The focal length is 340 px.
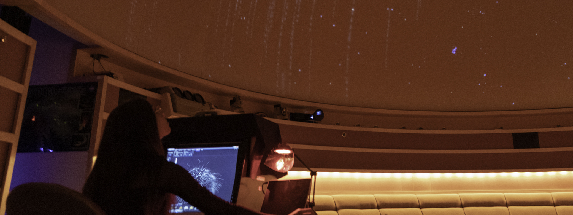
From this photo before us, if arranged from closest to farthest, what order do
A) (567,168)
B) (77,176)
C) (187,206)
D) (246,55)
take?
(187,206), (77,176), (246,55), (567,168)

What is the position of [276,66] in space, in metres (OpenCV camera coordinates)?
(-0.11, -0.47, 3.92)

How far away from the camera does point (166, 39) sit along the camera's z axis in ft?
10.0

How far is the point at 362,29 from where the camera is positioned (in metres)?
4.10

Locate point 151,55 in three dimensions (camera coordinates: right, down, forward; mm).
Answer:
(-1173, -448, 2951)

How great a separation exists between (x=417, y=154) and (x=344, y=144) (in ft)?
3.43

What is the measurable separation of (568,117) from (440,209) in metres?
2.26

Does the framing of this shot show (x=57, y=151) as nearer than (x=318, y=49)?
Yes

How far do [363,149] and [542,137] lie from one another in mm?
2471

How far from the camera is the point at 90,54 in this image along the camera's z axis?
2.47 m

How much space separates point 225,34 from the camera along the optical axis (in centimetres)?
353

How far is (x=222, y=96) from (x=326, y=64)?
133 cm

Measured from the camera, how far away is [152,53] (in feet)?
9.71

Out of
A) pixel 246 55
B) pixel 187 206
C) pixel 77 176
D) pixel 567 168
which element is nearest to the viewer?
pixel 187 206

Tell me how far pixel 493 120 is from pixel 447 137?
793mm

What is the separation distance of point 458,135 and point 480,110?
0.50 m

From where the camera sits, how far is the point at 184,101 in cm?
287

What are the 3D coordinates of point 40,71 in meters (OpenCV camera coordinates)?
(-1.74, -0.25, 2.40)

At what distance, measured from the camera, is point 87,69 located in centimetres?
248

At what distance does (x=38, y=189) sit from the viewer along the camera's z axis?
64cm

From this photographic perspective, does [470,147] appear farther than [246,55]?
Yes

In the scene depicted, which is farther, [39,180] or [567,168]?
[567,168]

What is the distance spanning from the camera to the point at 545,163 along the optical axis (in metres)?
4.50
